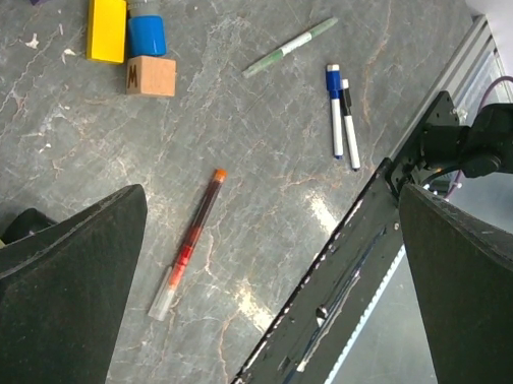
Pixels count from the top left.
Reading the picture as a north-up map, is the green pen seen at x=317, y=30 further south than the red pen seen at x=164, y=298?
=> No.
Suppose a calibration error shifted a marker from the green pen seen at x=317, y=30 to the red pen seen at x=164, y=298. In which direction is the shift, right or left?
=> Left.
